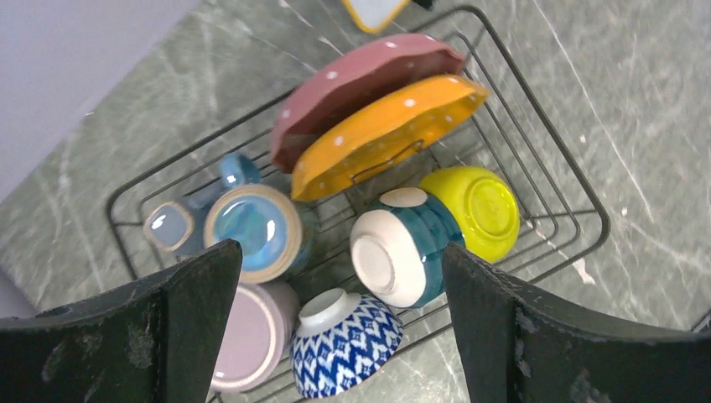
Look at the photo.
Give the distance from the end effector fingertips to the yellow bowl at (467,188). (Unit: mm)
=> around 214 millimeters
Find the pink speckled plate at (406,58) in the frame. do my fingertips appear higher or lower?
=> lower
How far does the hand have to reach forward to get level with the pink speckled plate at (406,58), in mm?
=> around 160 millimeters
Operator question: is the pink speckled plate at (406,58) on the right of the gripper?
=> yes
